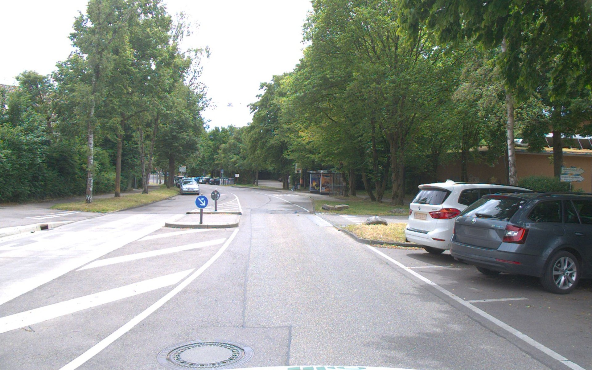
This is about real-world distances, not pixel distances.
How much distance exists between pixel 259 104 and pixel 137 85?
4226cm

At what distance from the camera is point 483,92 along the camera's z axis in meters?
18.4

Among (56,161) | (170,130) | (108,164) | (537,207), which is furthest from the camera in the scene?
(170,130)

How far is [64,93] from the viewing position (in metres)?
25.9

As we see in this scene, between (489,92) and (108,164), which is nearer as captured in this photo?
(489,92)

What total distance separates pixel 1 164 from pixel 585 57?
21086mm

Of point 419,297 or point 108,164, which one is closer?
point 419,297

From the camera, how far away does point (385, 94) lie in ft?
84.7

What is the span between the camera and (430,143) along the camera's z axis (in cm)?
3840

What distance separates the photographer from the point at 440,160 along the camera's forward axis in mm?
38779

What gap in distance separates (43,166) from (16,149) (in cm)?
392

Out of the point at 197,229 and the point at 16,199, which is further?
the point at 16,199

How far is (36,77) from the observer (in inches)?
1179

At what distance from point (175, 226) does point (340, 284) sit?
31.1 feet

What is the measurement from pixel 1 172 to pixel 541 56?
2023cm

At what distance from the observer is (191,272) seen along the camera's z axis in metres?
8.37

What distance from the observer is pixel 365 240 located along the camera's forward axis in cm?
1285

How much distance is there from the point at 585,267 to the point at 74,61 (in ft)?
79.7

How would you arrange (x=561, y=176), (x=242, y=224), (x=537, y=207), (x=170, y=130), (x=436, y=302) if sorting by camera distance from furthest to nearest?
(x=170, y=130)
(x=561, y=176)
(x=242, y=224)
(x=537, y=207)
(x=436, y=302)

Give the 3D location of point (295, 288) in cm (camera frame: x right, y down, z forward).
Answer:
(-7, 147, 724)

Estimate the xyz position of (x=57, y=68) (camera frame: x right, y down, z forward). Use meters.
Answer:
(-13.63, -6.08, 27.92)

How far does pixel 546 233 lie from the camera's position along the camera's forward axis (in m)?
7.42

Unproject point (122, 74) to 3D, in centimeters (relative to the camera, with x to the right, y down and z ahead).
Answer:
(-1100, -630, 3069)
